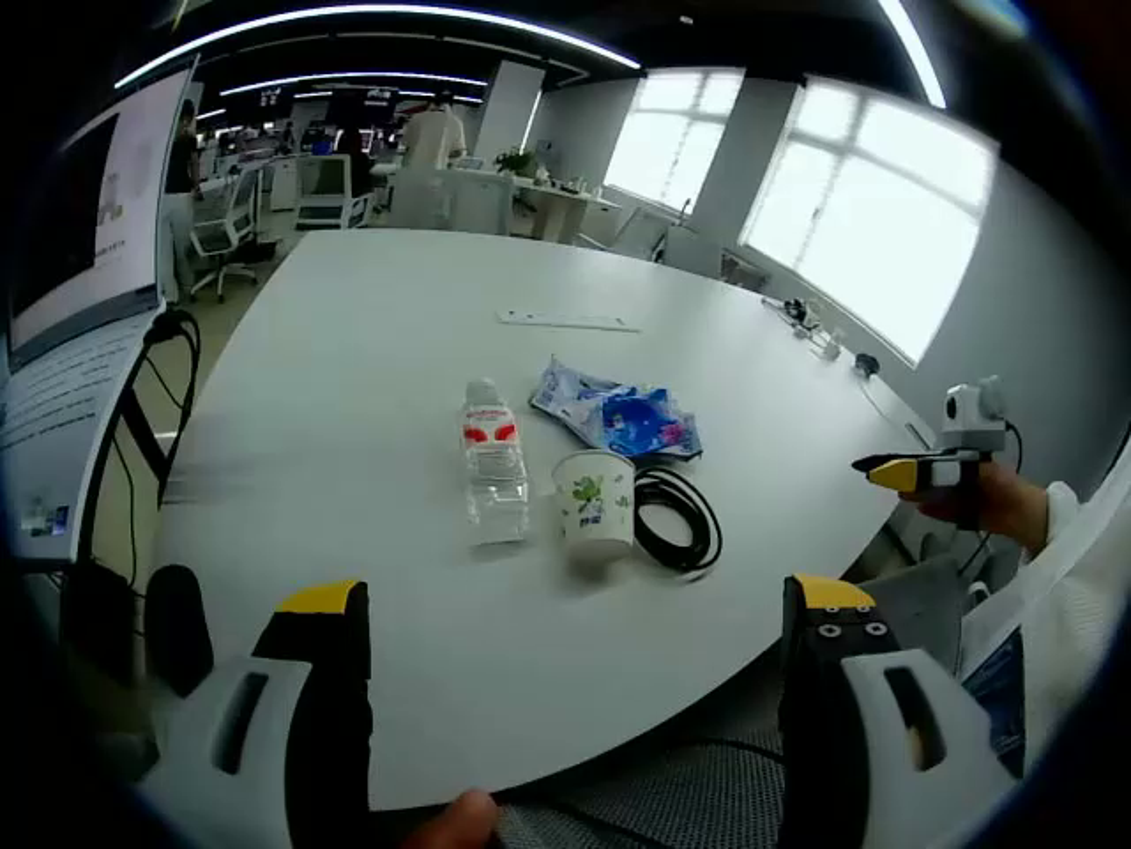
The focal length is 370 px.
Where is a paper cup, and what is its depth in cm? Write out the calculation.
Pixel: (591, 478)
Endpoints: (592, 450), (592, 563)
Apparent size = 563 − 450 = 113 px
True size ≈ 9.3 cm
Distance = focal length × true size ÷ apparent size = 370 × 9.3 ÷ 113 = 30.5 cm
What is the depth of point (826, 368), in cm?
106.3
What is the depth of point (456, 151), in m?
2.099
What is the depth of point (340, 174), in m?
1.625
